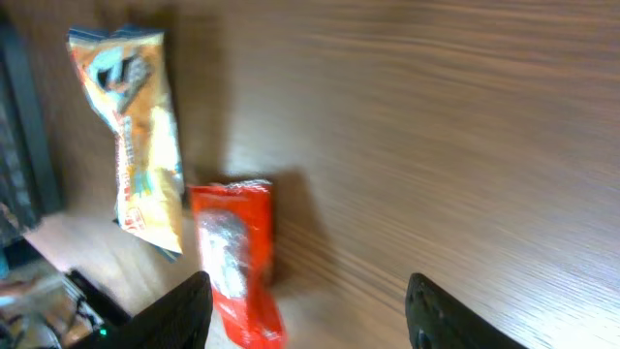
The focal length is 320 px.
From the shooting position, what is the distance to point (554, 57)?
0.144 m

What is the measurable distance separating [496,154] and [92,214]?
1.897ft

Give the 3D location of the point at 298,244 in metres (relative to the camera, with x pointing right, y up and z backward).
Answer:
(-0.007, -0.061, -0.269)

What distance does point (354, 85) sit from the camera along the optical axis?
20.3 cm

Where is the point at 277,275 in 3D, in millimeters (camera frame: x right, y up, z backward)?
(-28, -97, -296)

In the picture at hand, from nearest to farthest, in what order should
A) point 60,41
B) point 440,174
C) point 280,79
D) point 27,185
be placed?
point 440,174 → point 280,79 → point 60,41 → point 27,185

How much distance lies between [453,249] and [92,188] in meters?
0.514

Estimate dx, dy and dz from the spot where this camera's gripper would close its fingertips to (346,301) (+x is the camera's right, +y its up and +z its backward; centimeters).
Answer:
(3.2, -7.1, -16.2)

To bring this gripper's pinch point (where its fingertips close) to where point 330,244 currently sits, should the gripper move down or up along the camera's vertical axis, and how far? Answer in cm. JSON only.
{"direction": "down", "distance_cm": 2.2}

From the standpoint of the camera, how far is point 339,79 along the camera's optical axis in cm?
20.8

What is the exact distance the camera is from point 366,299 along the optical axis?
0.801 feet

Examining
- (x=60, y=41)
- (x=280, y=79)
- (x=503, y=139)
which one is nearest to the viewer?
(x=503, y=139)

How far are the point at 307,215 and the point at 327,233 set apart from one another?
2.2cm

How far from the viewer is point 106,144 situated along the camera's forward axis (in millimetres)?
420

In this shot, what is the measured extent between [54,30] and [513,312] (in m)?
0.577

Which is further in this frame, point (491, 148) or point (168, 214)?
point (168, 214)

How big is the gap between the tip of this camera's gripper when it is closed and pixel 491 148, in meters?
0.133

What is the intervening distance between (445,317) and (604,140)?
0.137 meters

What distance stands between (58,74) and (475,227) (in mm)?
547

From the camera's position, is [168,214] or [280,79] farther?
[168,214]

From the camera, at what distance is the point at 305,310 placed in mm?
288

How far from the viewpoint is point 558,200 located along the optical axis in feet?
0.520

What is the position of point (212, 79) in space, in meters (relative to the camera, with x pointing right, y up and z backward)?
(-0.082, 0.082, -0.273)

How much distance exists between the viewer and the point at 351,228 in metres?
0.234

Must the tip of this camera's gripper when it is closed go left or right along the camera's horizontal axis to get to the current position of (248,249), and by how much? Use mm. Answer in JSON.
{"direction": "left", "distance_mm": 47}

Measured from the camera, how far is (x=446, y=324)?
0.068m

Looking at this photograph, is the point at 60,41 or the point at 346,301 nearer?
the point at 346,301
